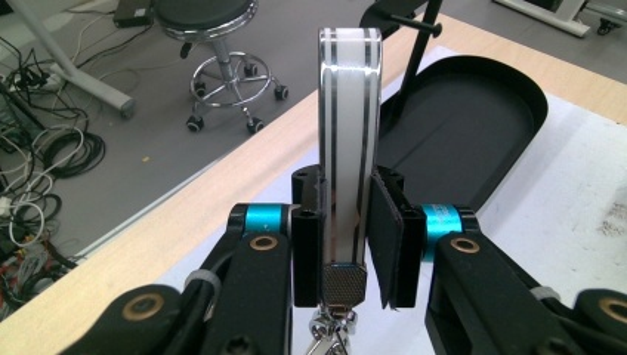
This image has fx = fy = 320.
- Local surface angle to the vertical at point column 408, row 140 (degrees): 87
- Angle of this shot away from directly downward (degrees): 36
